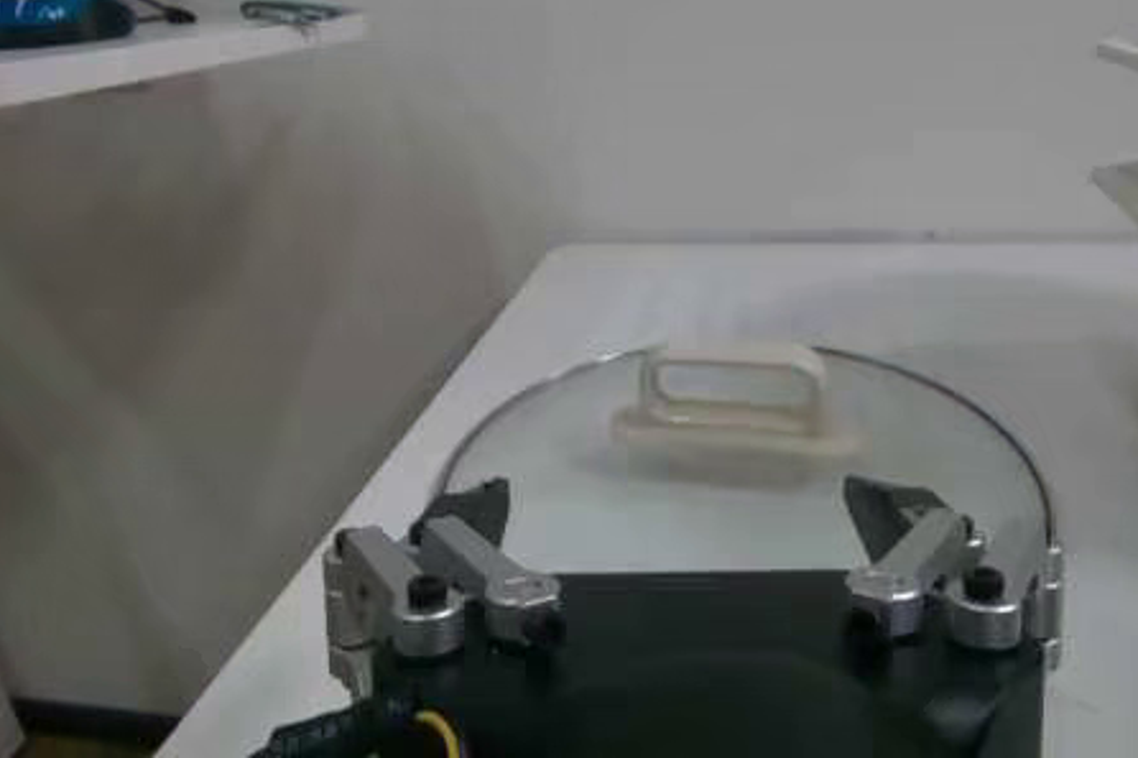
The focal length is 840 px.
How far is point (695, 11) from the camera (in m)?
0.674
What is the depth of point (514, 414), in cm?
47.7
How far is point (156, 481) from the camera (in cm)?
95.3
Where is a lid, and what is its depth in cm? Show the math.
Location: (674, 455)
Endpoints: (449, 464), (1023, 451)
Size in the image = sqrt((1023 - 449)^2 + (464 - 451)^2) = 574 px
True size ≈ 28.8 cm
Depth = focal length * true size / size in the image = 840 * 28.8 / 574 = 42.1 cm
